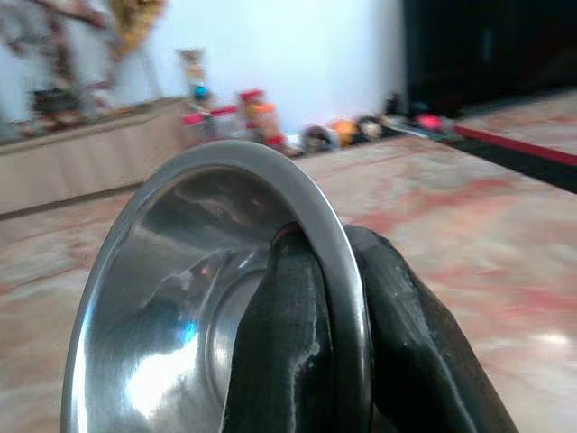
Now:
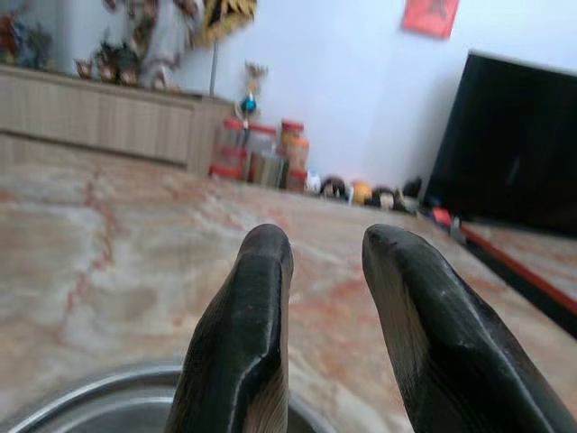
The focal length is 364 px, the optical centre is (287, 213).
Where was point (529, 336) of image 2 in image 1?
[560, 220]
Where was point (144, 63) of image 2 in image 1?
[79, 96]
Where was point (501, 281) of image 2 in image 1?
[511, 171]
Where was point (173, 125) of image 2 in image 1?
[132, 146]
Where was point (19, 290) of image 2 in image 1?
[32, 391]
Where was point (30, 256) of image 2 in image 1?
[34, 348]
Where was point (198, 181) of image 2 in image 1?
hidden
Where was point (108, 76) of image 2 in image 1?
[51, 124]
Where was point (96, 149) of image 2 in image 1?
[71, 200]
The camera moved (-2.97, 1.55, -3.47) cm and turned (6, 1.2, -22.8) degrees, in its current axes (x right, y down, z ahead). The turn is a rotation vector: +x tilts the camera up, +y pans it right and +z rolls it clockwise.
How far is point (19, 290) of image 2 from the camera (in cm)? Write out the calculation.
Match in image 1: (32, 391)
Lens distortion: small
Corrected for the turn = (32, 391) rotated by (-6, -1.2, 22.8) degrees = (-51, 319)
Parallax in x = -51 - 19 = -70 px
Pixels from centre = -51 - 287 = -338 px
Depth = (focal length * move right - pixels from centre * move ahead) / parallax = (364 * (-2.97) - (-338) * (-3.47)) / (-70) = (-1081.08 - 1172.86) / (-70) = -2253.94 / (-70) = 32.2 cm
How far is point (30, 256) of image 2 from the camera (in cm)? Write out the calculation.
Match in image 1: (34, 348)
Lens distortion: small
Corrected for the turn = (34, 348) rotated by (-6, -1.2, 22.8) degrees = (-27, 277)
Parallax in x = -27 - 30 = -57 px
Pixels from centre = -27 - 287 = -314 px
Depth = (focal length * move right - pixels from centre * move ahead) / parallax = (364 * (-2.97) - (-314) * (-3.47)) / (-57) = (-1081.08 - 1089.58) / (-57) = -2170.66 / (-57) = 38.1 cm
